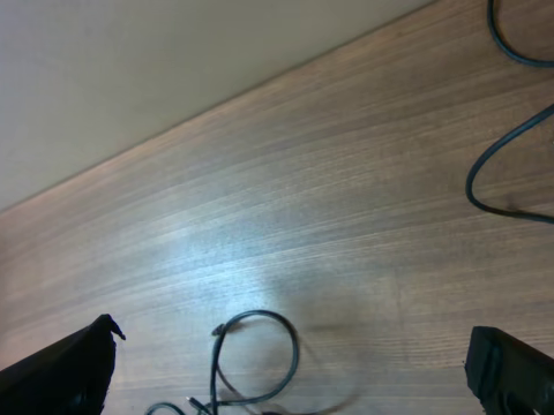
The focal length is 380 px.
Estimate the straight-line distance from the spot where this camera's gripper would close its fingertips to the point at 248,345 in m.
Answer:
0.412

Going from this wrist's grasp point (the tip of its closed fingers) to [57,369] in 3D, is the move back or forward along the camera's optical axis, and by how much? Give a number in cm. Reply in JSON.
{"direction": "back", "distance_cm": 2.1}

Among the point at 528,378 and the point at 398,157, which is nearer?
the point at 528,378

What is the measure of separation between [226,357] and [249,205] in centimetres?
20.3

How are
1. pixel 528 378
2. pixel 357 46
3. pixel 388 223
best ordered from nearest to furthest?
pixel 528 378, pixel 388 223, pixel 357 46

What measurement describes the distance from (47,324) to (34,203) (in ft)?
0.819

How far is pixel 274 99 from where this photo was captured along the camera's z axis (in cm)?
51.2

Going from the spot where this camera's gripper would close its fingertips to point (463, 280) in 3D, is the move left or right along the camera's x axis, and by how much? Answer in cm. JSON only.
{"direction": "right", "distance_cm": 18.1}

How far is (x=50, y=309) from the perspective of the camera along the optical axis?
708 millimetres

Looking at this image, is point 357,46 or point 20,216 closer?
point 357,46

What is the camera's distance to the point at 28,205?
2.610 feet

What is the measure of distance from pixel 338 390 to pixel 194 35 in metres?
0.428

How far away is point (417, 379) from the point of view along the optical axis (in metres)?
0.373

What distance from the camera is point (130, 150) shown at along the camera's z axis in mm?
652

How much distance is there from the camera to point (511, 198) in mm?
350

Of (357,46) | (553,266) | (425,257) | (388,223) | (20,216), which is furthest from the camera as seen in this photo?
(20,216)

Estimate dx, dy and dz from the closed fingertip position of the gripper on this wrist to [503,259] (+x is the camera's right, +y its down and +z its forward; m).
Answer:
(0.214, 0.016, 0.253)

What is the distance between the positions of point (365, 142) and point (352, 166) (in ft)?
0.105

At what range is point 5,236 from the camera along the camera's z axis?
827mm

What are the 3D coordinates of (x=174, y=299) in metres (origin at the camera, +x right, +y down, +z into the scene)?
(-0.148, 0.134, 0.554)

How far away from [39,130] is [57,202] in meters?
0.219

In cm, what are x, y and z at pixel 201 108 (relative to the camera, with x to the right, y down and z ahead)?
(-11.3, -14.9, 57.1)

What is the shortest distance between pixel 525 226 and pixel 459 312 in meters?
0.104

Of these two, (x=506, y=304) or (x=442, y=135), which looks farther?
(x=442, y=135)

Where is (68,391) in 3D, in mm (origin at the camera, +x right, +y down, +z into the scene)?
(-43, 38, 79)

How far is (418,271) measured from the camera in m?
0.386

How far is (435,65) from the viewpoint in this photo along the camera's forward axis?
0.406 meters
